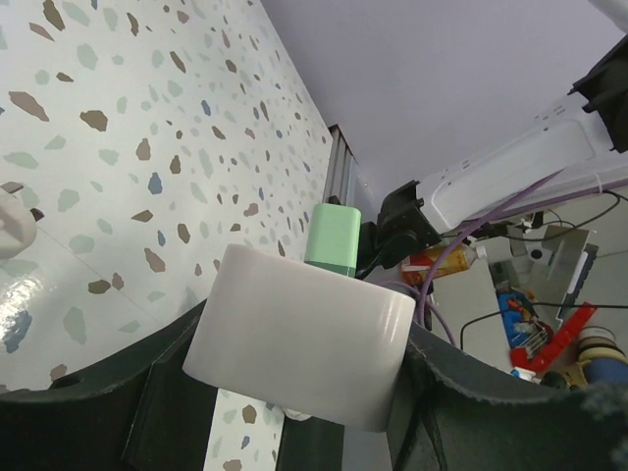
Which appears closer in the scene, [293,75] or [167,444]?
[167,444]

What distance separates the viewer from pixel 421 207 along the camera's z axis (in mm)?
450

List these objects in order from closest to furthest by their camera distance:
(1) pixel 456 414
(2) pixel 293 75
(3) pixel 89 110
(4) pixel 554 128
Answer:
1. (1) pixel 456 414
2. (3) pixel 89 110
3. (4) pixel 554 128
4. (2) pixel 293 75

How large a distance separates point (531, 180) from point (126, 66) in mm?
401

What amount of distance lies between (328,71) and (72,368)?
0.60 m

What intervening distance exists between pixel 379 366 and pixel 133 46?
0.33 m

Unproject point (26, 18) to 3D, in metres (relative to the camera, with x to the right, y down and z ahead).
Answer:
(-0.174, -0.131, 0.226)

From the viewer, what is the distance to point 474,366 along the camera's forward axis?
0.08 m

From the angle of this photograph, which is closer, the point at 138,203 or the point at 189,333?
the point at 189,333

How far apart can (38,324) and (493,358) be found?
2.56 meters

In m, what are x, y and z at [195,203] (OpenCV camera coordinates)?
(-0.104, -0.029, 0.320)

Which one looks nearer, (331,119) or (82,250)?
(82,250)

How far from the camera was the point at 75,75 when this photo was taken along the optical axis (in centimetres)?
24.5

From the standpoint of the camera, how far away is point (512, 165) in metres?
0.41

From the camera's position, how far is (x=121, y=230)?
247 mm

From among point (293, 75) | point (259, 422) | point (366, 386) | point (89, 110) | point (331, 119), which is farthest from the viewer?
point (331, 119)

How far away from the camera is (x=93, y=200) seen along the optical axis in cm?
23.4

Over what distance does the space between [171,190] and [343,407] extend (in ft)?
0.84

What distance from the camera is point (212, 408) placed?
0.399 ft

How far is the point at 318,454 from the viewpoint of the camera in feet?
1.23

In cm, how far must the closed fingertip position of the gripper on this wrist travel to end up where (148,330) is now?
14.6

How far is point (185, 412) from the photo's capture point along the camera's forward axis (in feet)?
0.31

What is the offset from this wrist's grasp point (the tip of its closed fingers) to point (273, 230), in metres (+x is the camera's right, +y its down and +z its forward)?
(-0.044, -0.034, 0.277)

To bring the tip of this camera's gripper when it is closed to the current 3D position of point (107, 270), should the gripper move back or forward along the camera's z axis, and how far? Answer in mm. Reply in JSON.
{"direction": "forward", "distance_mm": 82}

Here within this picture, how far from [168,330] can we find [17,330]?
0.421 ft

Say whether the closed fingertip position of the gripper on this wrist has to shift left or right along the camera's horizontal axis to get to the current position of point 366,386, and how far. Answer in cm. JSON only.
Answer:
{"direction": "right", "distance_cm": 1.8}

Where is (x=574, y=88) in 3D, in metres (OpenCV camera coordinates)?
(0.264, -0.156, 0.392)
